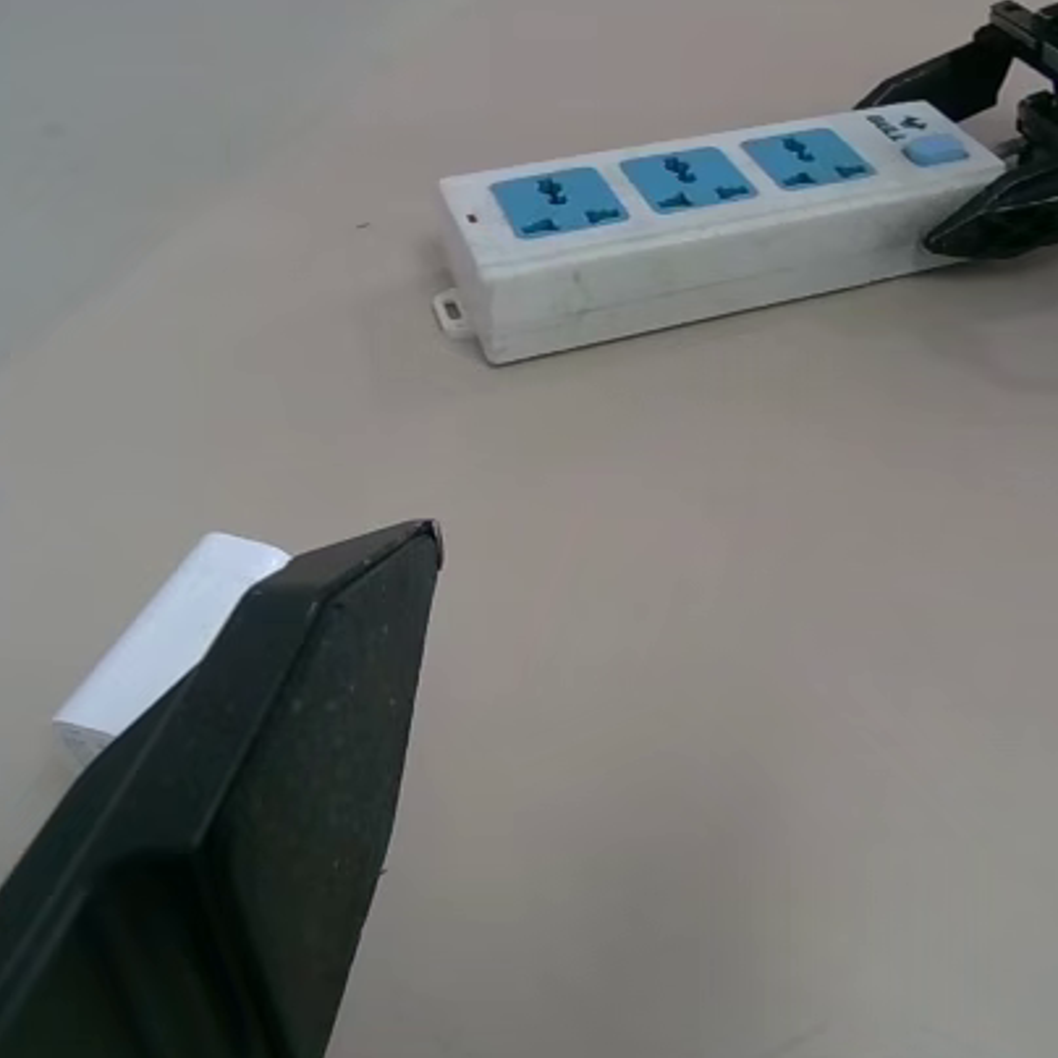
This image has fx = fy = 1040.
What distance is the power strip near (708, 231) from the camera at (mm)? 295
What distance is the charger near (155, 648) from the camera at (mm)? 190
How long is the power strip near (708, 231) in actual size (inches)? 6.5
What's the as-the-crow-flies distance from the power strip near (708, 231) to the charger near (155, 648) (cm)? 18.0
